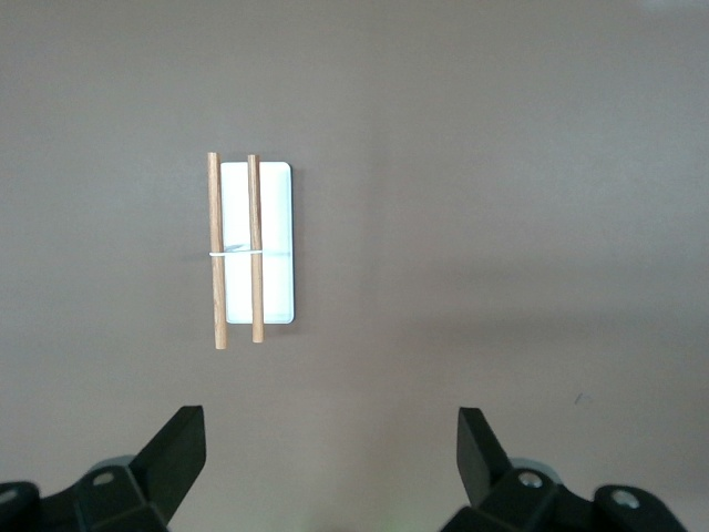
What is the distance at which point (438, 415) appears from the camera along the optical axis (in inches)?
26.77

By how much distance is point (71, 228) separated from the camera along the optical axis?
652 millimetres

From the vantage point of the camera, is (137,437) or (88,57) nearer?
(88,57)

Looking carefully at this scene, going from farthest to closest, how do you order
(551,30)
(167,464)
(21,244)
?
(21,244), (551,30), (167,464)

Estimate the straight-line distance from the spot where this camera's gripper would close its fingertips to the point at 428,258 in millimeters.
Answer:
508

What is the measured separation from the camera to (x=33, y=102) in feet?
2.072

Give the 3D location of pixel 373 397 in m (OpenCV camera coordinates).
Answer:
(0.025, 0.200, 0.678)

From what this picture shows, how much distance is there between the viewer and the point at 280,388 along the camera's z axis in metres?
0.678

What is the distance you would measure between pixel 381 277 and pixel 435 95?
279 millimetres

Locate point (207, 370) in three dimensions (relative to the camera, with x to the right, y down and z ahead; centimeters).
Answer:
(-23.7, 15.8, 67.6)

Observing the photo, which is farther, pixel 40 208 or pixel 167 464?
pixel 40 208

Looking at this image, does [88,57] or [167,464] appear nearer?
[167,464]

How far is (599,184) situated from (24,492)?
0.717 meters

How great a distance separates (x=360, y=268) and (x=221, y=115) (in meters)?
0.307

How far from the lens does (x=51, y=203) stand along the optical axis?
64.8 centimetres

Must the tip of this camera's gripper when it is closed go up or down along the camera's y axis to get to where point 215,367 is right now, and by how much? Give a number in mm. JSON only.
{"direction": "down", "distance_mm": 90}

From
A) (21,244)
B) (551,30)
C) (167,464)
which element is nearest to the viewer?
(167,464)

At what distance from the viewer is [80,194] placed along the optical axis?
25.45 inches

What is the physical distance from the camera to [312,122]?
0.631 meters

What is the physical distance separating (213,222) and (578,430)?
636mm

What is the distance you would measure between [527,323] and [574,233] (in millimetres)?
153

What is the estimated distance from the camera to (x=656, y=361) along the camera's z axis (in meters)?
0.667

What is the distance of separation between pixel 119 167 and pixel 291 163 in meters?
0.261

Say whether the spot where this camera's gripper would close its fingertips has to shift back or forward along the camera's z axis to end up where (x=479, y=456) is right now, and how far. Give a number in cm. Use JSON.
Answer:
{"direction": "back", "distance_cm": 4.2}

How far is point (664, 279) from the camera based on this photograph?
652mm

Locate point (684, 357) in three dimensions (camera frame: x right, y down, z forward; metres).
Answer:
(0.510, 0.136, 0.665)

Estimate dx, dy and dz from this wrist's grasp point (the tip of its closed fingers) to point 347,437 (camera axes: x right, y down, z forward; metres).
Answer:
(-0.007, 0.204, 0.521)
